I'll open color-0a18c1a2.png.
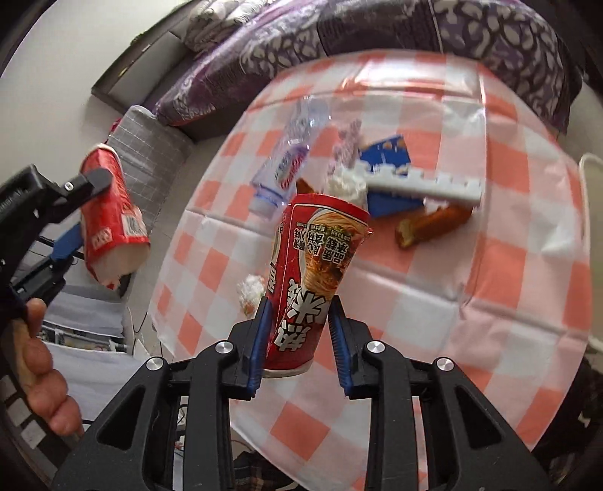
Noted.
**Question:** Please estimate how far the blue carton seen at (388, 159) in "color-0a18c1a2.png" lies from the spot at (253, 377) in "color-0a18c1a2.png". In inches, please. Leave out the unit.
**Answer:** 9.0

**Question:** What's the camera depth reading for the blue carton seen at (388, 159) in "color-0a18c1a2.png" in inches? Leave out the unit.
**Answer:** 8.6

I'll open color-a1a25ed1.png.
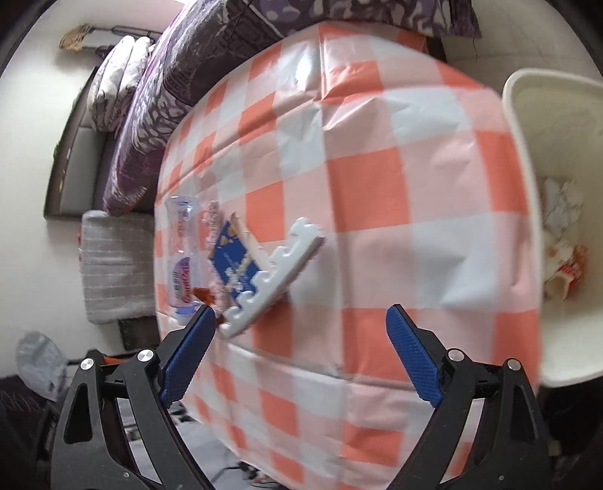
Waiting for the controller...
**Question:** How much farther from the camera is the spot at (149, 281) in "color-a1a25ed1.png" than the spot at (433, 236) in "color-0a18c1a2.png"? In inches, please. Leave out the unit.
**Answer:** 41.8

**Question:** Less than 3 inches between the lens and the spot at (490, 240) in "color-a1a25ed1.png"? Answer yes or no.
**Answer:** No.

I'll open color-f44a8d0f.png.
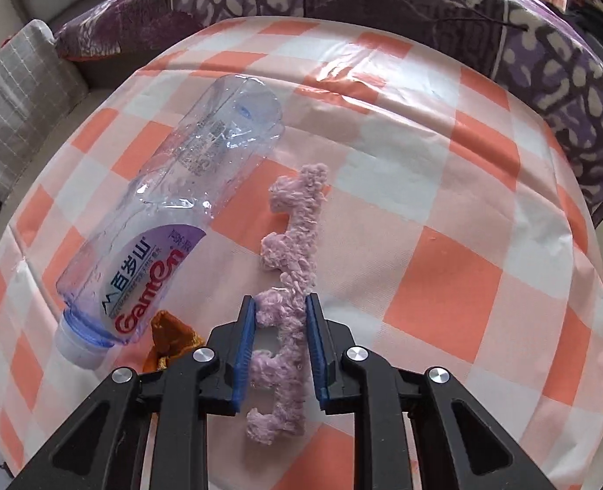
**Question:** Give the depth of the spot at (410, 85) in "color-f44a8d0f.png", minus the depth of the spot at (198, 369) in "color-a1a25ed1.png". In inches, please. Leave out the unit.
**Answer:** -6.3

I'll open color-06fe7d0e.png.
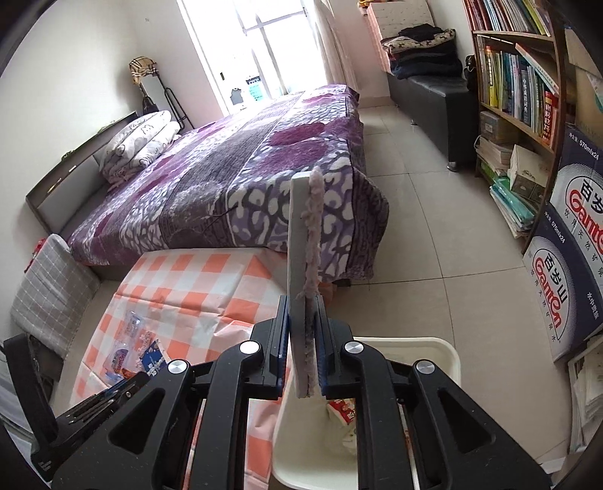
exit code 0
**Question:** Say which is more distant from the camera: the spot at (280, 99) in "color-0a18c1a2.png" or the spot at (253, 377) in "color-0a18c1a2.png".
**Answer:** spot at (280, 99) in "color-0a18c1a2.png"

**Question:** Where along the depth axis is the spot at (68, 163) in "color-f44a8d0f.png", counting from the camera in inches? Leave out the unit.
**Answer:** 7.5

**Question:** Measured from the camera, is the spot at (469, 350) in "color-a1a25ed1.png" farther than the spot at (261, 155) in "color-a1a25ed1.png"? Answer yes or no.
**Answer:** No.

